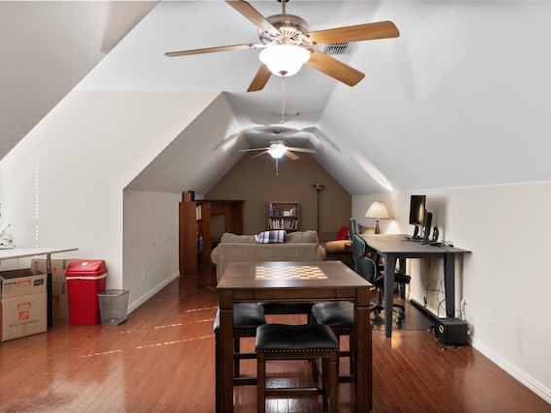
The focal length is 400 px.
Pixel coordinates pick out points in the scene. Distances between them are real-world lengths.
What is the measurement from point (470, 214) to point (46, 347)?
4235 mm

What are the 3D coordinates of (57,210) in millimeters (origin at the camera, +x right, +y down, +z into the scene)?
(-2573, 46, 4771)

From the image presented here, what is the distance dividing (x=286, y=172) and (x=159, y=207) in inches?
178

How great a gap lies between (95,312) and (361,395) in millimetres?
3249

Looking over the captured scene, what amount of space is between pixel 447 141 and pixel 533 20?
1.69 meters

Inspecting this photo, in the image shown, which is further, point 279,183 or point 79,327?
point 279,183

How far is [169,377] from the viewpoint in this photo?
122 inches

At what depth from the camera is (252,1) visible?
8.88ft

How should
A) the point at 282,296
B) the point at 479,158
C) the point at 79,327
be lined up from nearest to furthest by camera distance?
the point at 282,296 < the point at 479,158 < the point at 79,327

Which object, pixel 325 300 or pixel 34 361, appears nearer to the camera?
pixel 325 300

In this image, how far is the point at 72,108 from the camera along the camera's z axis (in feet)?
15.0

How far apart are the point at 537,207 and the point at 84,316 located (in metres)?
4.46

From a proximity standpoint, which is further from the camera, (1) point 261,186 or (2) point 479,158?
(1) point 261,186

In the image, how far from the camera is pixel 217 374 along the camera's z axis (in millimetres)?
2490

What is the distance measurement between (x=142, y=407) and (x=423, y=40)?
122 inches

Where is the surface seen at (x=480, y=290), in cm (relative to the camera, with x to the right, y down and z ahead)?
(189, 77, 367)

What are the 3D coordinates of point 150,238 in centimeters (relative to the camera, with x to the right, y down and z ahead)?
(-180, 46, 582)

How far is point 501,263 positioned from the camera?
3333 mm

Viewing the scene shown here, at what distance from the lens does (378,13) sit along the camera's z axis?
9.20 ft

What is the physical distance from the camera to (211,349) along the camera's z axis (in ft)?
12.2

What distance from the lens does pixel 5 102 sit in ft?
6.54

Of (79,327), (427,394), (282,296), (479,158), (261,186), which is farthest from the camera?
(261,186)

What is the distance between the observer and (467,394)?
9.22ft
